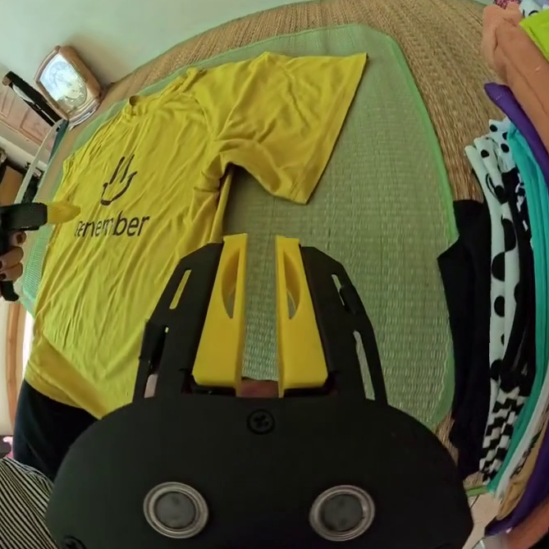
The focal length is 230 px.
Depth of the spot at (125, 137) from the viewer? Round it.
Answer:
Roughly 0.45 meters.
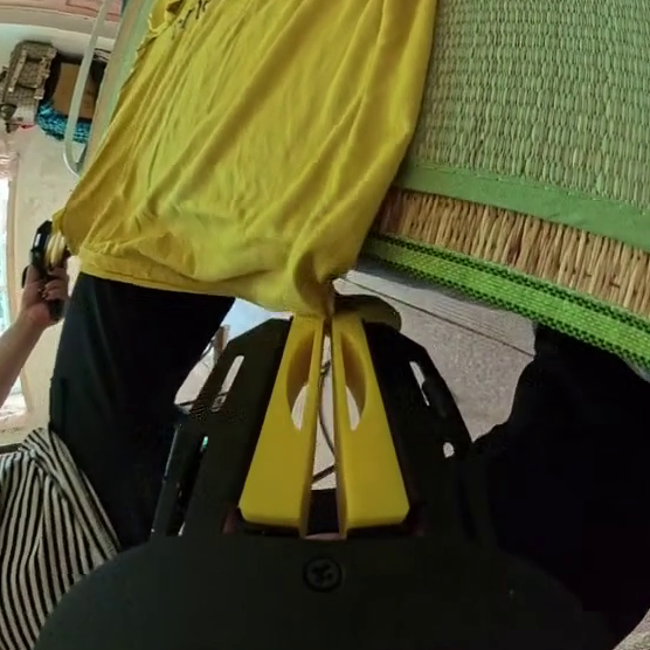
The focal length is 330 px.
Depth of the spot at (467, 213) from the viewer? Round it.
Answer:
Roughly 0.12 meters.
